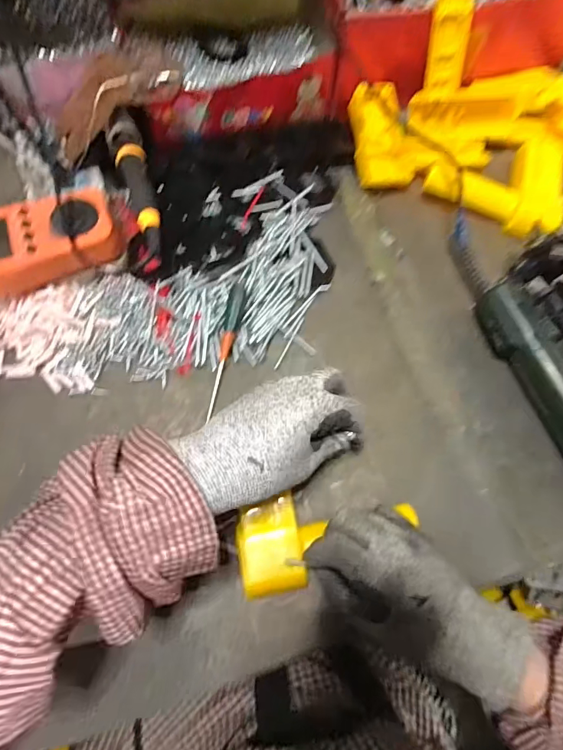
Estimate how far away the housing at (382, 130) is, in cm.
47.9
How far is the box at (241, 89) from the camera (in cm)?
46.6
